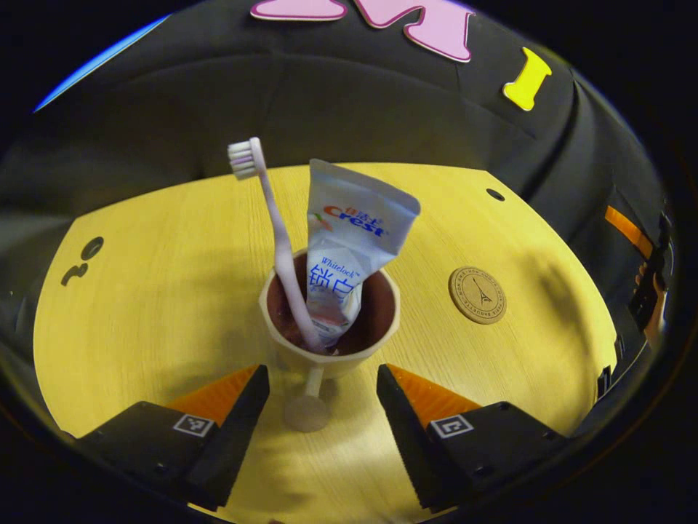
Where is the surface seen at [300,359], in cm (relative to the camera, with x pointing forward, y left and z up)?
(10.5, 2.3, -5.6)

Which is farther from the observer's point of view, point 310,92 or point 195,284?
point 310,92

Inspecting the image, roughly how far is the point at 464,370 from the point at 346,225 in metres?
0.20

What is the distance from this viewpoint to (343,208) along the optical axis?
0.329 feet

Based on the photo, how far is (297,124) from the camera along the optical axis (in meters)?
0.28

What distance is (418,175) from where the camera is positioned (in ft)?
1.42

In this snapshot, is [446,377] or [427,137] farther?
[427,137]

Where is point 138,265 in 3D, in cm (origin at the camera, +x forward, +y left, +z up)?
(19.3, 24.8, -0.3)

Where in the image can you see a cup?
(332, 350)

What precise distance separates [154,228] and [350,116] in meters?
0.34

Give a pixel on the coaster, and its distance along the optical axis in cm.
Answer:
[477,295], 25.5 cm

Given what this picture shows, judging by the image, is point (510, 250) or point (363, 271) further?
point (510, 250)

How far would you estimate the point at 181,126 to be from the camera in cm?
19.5

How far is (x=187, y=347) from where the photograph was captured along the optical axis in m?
0.15

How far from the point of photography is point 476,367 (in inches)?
7.50

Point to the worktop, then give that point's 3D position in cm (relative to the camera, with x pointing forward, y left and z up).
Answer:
(151,290), at (17.9, 20.7, -3.4)

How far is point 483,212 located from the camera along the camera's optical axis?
1.305 feet

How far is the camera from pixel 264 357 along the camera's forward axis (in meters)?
0.17

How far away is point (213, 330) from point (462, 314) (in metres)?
0.26

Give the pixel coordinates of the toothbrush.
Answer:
(275,226)
